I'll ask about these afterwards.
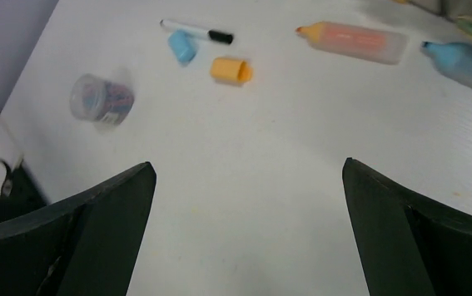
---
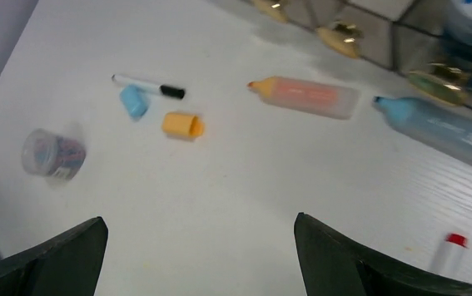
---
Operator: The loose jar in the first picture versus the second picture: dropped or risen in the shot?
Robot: risen
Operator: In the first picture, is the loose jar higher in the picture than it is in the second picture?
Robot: yes
